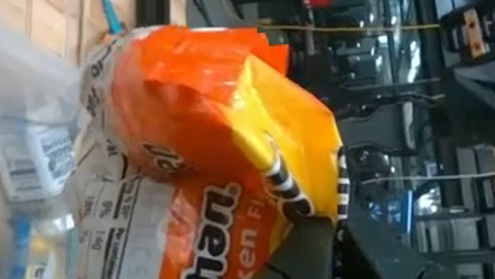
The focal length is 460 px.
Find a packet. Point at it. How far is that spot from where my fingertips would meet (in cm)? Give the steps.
Where the fingertips would meet: at (337, 225), depth ≈ 11.0 cm
Packet: at (209, 162), depth ≈ 9.7 cm
Ahead = object depth − fingertip depth = 9.7 − 11.0 = -1.3 cm
Right of the fingertips ≈ -2.8 cm
Down from the fingertips ≈ -1.5 cm
Total distance = √(ahead² + right² + down²) = √((-1.3)² + (-2.8)² + (-1.5)²) = 3.4 cm
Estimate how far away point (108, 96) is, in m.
0.097
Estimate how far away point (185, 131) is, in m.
0.092
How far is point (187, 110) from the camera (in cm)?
8.8
